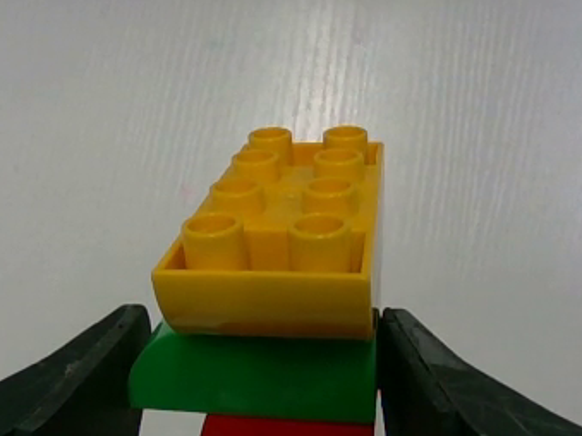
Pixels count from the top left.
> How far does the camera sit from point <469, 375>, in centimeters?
10.2 centimeters
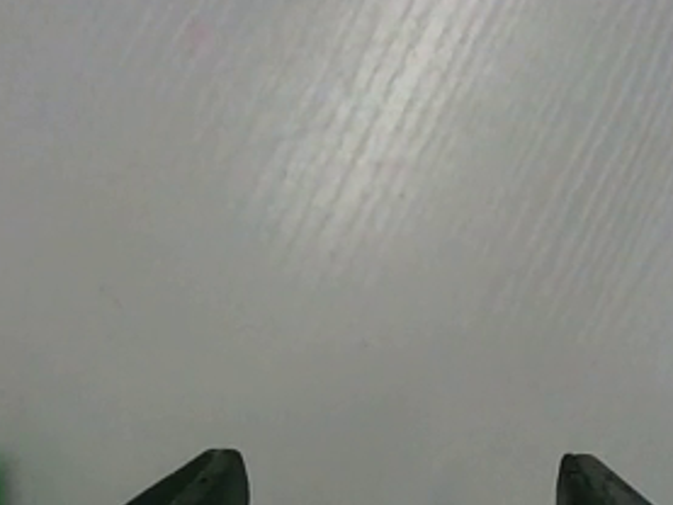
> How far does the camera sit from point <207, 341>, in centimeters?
25.6 centimeters
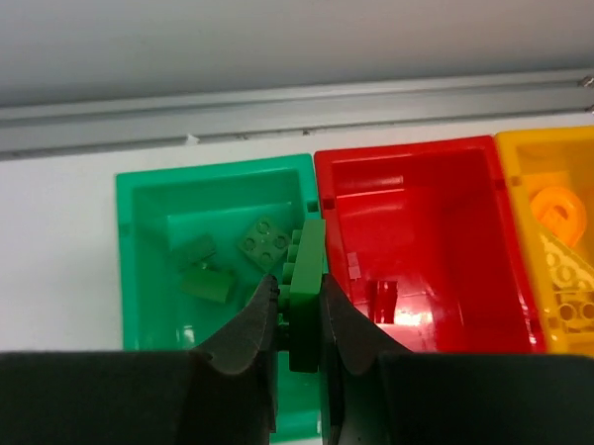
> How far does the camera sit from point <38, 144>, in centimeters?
32.1 centimeters
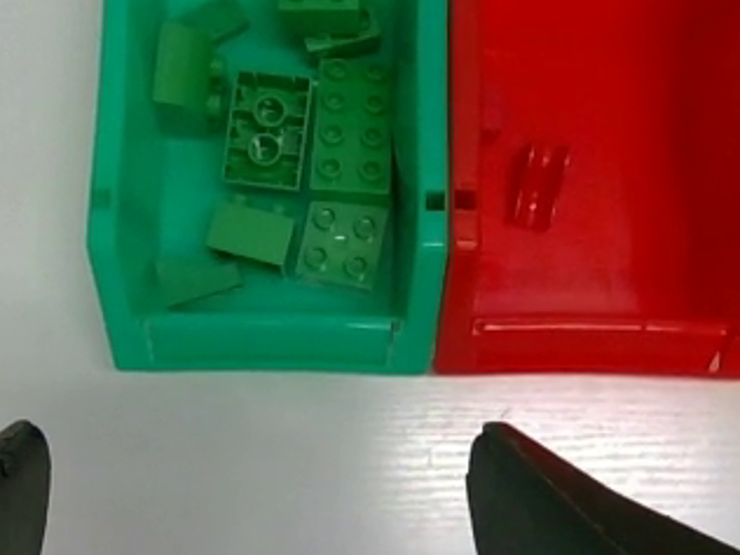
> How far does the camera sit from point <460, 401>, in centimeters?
37.9 centimeters
